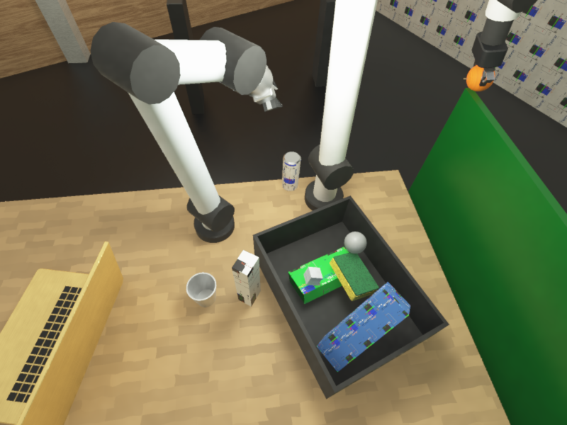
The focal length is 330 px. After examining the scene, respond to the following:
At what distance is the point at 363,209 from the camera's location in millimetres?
1058

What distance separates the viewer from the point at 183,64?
53.2cm

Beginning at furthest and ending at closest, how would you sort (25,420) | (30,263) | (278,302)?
(30,263) → (278,302) → (25,420)

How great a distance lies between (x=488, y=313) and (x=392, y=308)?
0.412 meters

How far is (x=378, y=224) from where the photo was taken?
1.027 metres

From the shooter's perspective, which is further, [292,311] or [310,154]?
[310,154]

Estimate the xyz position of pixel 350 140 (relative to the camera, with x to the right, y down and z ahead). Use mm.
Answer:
(524, -563, 2597)

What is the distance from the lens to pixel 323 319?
851mm

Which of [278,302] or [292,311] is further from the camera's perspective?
[278,302]

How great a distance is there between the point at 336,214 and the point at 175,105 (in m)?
0.553

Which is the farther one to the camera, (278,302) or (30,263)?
(30,263)

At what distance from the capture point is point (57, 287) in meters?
0.864

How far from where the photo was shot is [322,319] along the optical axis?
85.0cm

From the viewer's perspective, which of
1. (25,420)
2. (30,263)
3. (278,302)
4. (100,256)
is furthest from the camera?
(30,263)

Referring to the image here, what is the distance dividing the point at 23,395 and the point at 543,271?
1166mm

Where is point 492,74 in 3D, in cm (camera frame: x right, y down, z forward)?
(52.2, -34.7, 83.0)

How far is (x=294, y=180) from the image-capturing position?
3.422 ft

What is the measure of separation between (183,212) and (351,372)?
65.1cm

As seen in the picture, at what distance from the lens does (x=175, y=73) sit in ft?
1.717

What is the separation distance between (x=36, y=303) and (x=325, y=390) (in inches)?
29.24

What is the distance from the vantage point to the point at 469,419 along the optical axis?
2.420ft

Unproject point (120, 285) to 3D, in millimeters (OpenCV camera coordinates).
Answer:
(-429, 191, 872)

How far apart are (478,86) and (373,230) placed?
0.481 metres
